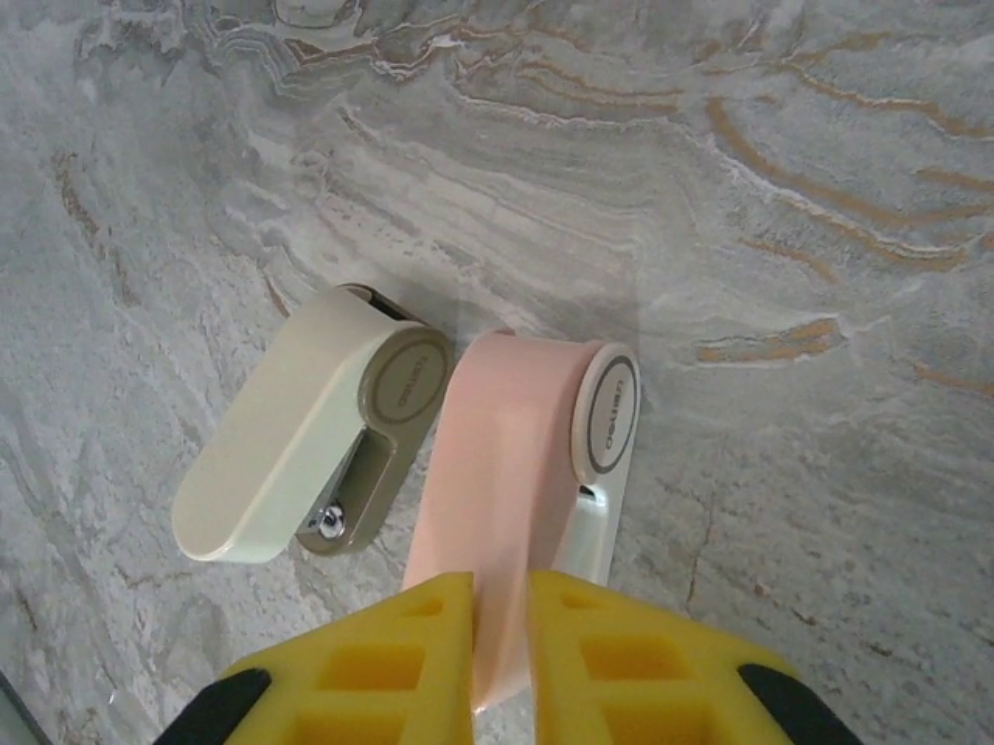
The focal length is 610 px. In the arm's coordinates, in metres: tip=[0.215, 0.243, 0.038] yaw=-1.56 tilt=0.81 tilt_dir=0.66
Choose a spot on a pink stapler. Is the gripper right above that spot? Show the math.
Pink stapler: at (521, 450)
Spot straight below the gripper: (505, 602)
Error right in the image ≈ 0.004 m
Error up in the image ≈ 0.023 m
Image right, in the arm's axes = (cos(yaw), sin(yaw)) = (cos(-1.56), sin(-1.56)) = (0.011, -1.000)
Image up, in the arm's axes = (-sin(yaw), cos(yaw)) = (1.000, 0.011)
Move = error right * image right + error up * image up = 0.004 * (0.011, -1.000) + 0.023 * (1.000, 0.011) = (0.023, -0.004) m
Goal = tip + move = (0.215, 0.243) + (0.023, -0.004) = (0.238, 0.239) m
Distance to move = sqrt(0.023^2 + (-0.004)^2) = 0.023 m
Lined up (within 0.02 m)? 0.023 >= 0.02, so no
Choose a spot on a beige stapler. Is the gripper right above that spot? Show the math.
Beige stapler: at (303, 443)
Spot straight below the gripper: (505, 602)
Error right in the image ≈ -0.045 m
Error up in the image ≈ 0.026 m
Image right, in the arm's axes = (cos(yaw), sin(yaw)) = (cos(-1.56), sin(-1.56)) = (0.011, -1.000)
Image up, in the arm's axes = (-sin(yaw), cos(yaw)) = (1.000, 0.011)
Move = error right * image right + error up * image up = -0.045 * (0.011, -1.000) + 0.026 * (1.000, 0.011) = (0.026, 0.045) m
Goal = tip + move = (0.215, 0.243) + (0.026, 0.045) = (0.241, 0.288) m
Distance to move = sqrt(0.026^2 + 0.045^2) = 0.052 m
Lined up (within 0.02 m)? 0.052 >= 0.02, so no
